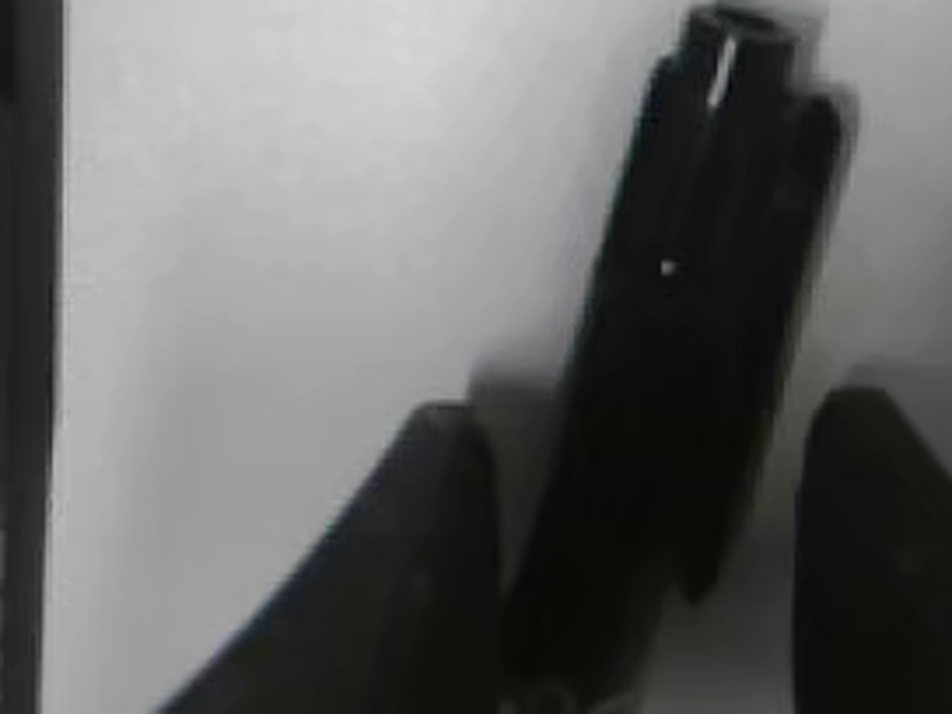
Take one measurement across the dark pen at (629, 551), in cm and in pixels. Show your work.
True size ≈ 1.2 cm
Endpoints: (533, 526), (716, 574)
Size in pixels = sqrt((716 - 533)^2 + (574 - 526)^2) = 189 px
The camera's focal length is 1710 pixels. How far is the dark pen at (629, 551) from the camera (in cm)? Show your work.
Depth = focal length * true size / size in pixels = 1710 * 1.2 / 189 = 10.9 cm
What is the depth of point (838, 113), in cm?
10.0
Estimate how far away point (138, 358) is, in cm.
11.1
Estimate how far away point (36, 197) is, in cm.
10.8
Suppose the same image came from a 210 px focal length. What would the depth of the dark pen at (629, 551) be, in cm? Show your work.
Depth = focal length * true size / size in pixels = 210 * 1.2 / 189 = 1.3 cm
